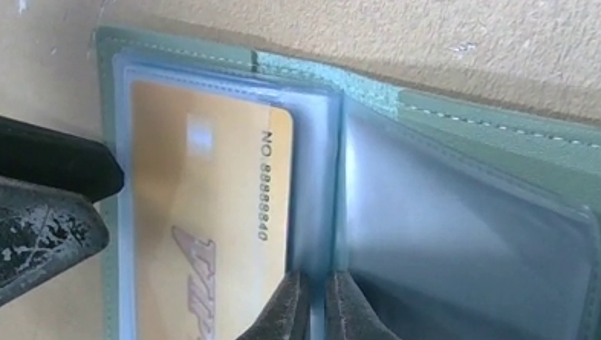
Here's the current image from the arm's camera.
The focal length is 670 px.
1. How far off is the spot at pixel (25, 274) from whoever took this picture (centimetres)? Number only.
14.4
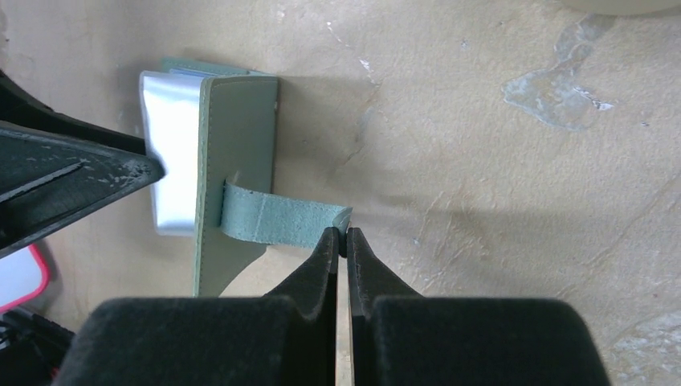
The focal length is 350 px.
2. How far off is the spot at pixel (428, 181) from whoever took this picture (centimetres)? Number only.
16.5
